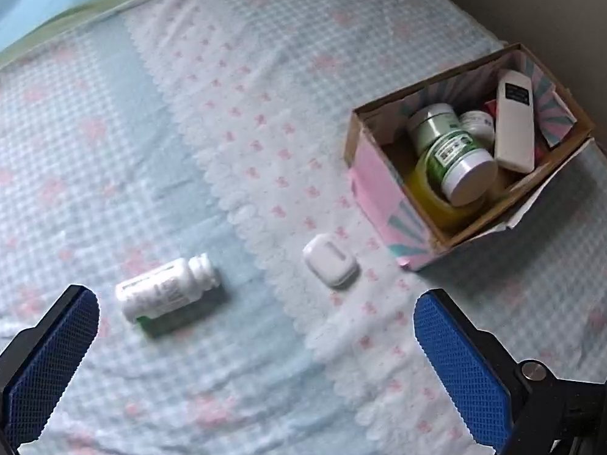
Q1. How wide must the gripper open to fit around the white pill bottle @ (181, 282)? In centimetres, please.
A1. Roughly 4.6 cm

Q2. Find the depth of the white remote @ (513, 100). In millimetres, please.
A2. Roughly 413 mm

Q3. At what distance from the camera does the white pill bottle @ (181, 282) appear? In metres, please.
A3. Roughly 0.363 m

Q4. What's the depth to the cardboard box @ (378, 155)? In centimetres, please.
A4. Roughly 35.6 cm

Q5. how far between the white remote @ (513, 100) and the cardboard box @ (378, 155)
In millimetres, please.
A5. Roughly 247 mm

